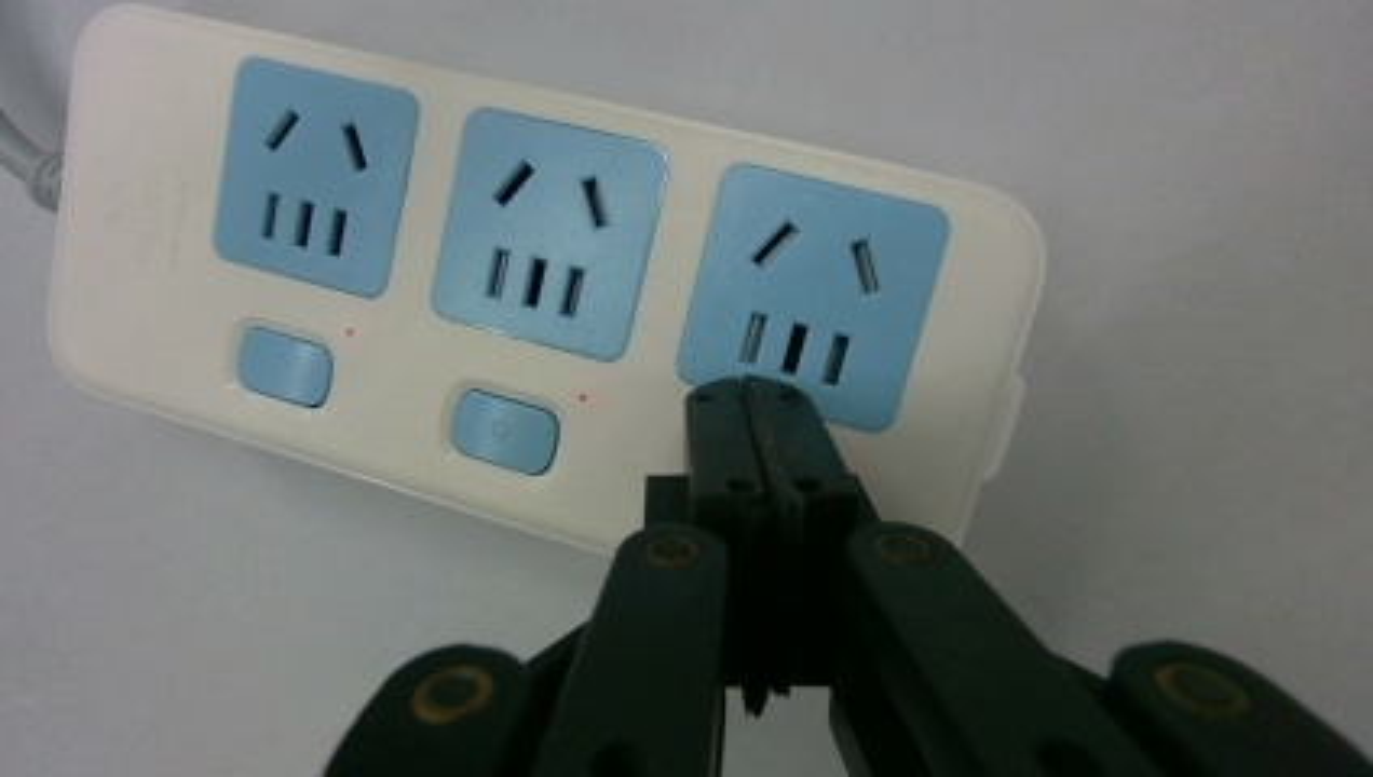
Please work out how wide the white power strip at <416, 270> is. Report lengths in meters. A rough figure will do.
0.07 meters

